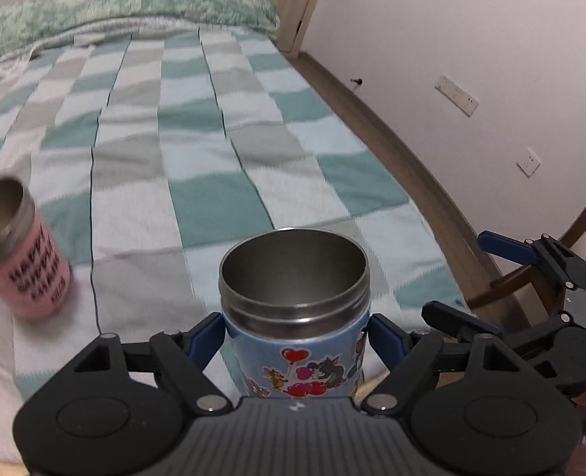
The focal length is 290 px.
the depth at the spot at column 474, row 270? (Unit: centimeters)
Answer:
roughly 112.2 centimeters
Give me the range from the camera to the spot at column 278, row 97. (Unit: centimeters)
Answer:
roughly 48.8 centimeters
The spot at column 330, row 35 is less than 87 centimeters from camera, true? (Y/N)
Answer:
N
